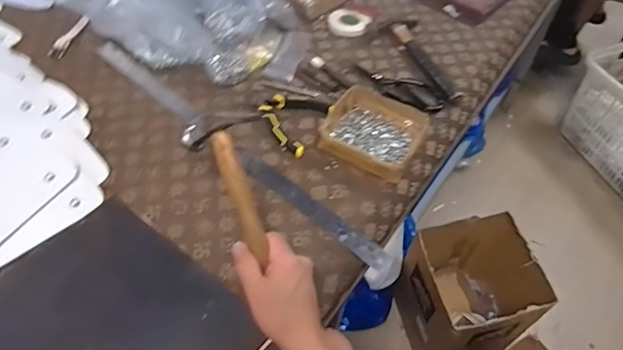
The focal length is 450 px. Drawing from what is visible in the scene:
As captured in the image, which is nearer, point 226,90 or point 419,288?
point 226,90

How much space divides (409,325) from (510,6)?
2.600 feet

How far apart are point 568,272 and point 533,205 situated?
262 mm

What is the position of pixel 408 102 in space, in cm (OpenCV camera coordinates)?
(16.0, -11.9, 74.4)

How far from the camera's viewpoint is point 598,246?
1425mm

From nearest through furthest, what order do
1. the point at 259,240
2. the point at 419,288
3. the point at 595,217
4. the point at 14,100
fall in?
1. the point at 259,240
2. the point at 14,100
3. the point at 419,288
4. the point at 595,217

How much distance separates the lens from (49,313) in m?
0.52

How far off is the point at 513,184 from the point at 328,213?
1.23m

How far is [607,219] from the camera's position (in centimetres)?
146.7

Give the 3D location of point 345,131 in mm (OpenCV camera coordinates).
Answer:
(53, -67, 700)

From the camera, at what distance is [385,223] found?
638 mm

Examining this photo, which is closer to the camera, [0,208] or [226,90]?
[0,208]

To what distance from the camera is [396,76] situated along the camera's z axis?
79.5 centimetres

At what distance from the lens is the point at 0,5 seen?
0.88 m

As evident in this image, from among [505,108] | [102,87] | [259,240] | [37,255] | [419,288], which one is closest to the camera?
[259,240]

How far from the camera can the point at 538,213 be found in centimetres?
154.6

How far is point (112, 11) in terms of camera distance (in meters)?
0.69

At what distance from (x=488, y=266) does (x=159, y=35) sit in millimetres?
905

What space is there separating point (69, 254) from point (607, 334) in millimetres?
1306

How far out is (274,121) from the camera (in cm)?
70.5

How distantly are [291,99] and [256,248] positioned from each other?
1.026 ft

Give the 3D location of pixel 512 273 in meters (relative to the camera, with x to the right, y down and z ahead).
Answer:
(0.483, 0.236, 1.070)

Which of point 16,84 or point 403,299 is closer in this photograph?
point 16,84
